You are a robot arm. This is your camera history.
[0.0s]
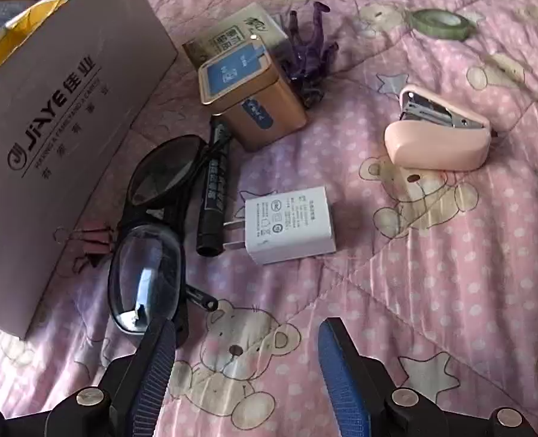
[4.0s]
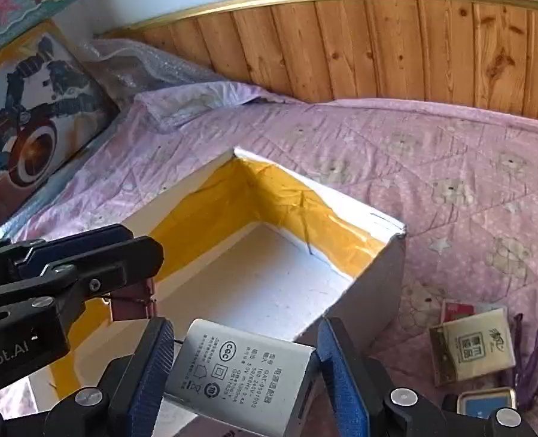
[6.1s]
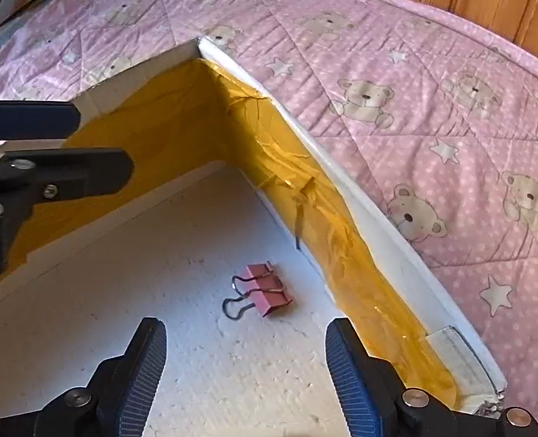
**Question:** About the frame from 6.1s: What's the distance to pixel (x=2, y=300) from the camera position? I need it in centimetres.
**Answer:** Approximately 24.3cm

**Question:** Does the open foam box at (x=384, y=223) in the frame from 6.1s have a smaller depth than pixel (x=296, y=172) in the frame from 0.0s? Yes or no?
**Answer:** Yes

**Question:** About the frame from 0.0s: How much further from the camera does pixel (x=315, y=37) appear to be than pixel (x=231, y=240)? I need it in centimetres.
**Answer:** Approximately 6.2cm

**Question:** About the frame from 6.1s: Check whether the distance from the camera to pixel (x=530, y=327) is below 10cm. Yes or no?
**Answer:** No

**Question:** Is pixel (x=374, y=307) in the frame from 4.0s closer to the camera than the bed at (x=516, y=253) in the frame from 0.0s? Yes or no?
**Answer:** No

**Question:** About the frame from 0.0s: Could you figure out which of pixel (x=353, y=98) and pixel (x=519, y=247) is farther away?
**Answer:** Pixel (x=353, y=98)

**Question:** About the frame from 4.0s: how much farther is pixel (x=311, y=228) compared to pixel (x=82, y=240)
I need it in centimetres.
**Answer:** Approximately 23.8cm

